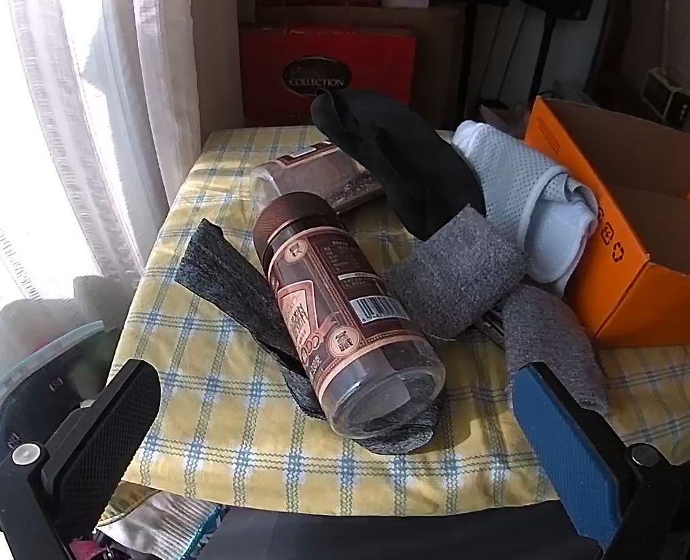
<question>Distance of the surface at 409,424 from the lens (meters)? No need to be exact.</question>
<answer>Approximately 0.22 m</answer>
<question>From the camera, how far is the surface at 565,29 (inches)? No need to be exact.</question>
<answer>Approximately 36 in</answer>
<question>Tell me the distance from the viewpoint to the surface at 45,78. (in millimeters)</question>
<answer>Approximately 287 mm</answer>
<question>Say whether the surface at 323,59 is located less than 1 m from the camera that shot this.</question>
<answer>Yes</answer>
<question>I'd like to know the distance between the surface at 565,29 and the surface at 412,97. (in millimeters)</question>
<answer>Approximately 613 mm</answer>
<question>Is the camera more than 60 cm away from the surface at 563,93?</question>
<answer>Yes</answer>
